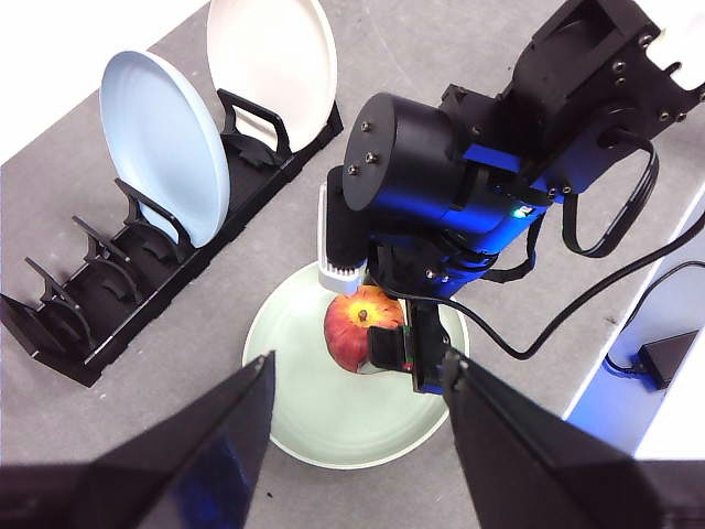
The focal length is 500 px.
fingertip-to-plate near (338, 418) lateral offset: Left by 2 cm.
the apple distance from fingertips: 22 cm.
